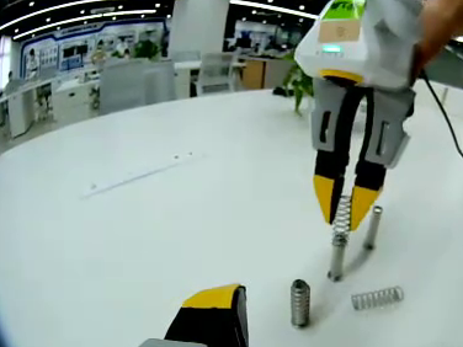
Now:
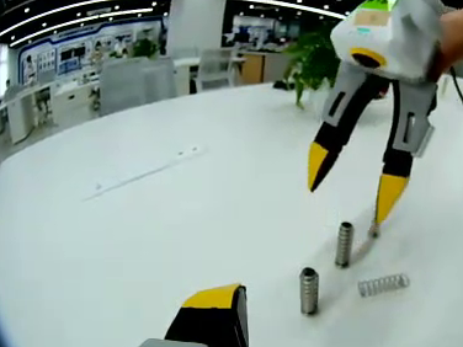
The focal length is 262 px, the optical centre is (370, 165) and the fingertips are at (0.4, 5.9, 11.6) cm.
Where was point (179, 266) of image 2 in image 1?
[172, 270]
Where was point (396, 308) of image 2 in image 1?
[391, 320]
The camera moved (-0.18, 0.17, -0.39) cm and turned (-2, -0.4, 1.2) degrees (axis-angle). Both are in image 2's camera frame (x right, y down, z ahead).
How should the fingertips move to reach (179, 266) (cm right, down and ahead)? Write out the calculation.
Same point in image 1: (172, 270)
Lens distortion: too large to triangulate
Depth by eye ≈ 21.8 cm
Right of the camera ≈ -21.3 cm
Down from the camera ≈ 11.3 cm
Offset = (right, down, depth) − fingertips = (-21.3, 11.3, 21.8) − (0.4, 5.9, 11.6) = (-21.7, 5.4, 10.2) cm
Between the fingers? no
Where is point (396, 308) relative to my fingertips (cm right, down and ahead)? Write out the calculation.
Same point in image 1: (391, 320)
Lens distortion: too large to triangulate
Depth by eye ≈ 23.6 cm
Right of the camera ≈ 2.7 cm
Down from the camera ≈ 14.4 cm
Offset = (right, down, depth) − fingertips = (2.7, 14.4, 23.6) − (0.4, 5.9, 11.6) = (2.3, 8.5, 12.0) cm
Between the fingers? no
